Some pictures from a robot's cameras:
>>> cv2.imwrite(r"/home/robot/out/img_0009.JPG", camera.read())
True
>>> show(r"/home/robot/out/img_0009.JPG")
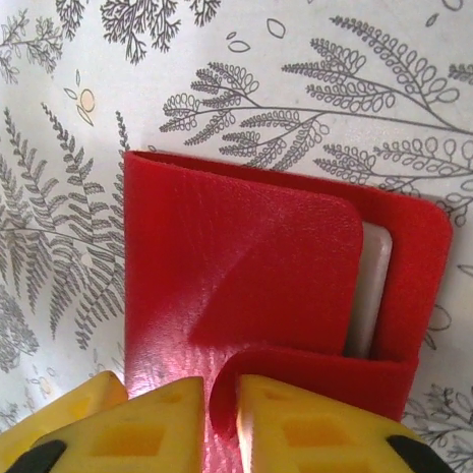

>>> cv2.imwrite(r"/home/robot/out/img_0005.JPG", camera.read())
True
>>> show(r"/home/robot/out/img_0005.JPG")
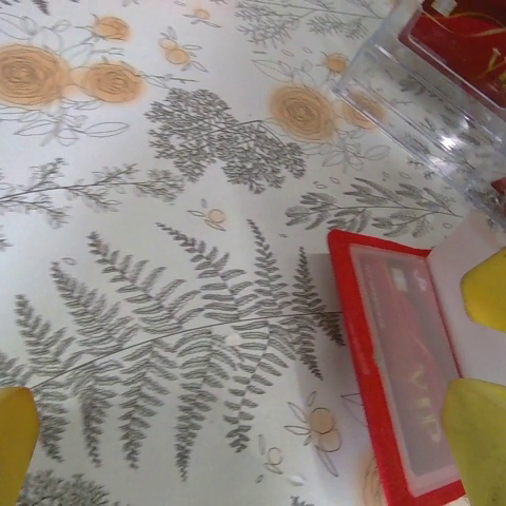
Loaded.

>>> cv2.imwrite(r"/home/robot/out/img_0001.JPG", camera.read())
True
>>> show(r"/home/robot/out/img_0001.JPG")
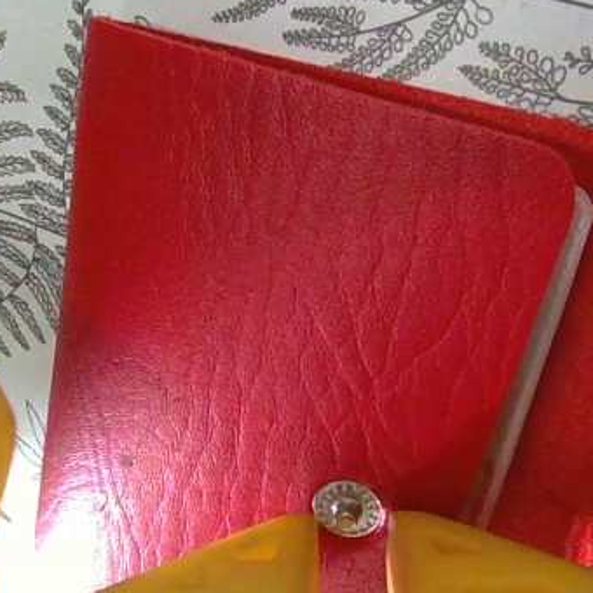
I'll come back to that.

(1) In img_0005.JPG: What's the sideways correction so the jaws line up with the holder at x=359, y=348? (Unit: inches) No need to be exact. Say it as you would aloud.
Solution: Right two inches
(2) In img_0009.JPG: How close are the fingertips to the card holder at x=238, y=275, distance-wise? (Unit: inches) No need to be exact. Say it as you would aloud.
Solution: One inch
